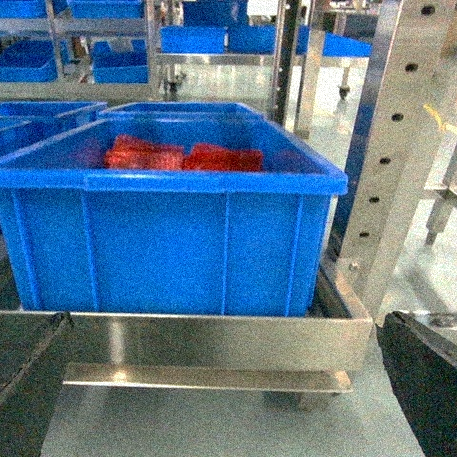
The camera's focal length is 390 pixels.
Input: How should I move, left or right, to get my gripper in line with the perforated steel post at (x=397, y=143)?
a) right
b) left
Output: a
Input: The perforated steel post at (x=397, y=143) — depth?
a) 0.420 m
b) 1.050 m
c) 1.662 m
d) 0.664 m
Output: a
